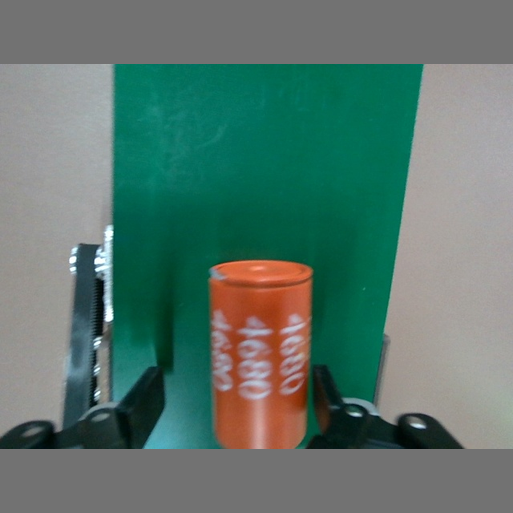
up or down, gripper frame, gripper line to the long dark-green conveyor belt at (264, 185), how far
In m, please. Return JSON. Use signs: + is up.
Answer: {"up_m": 0.100}
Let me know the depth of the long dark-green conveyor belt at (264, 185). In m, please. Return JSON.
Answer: {"answer_m": 0.153}
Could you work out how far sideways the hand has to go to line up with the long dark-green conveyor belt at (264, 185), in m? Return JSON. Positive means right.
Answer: {"right_m": 0.013}
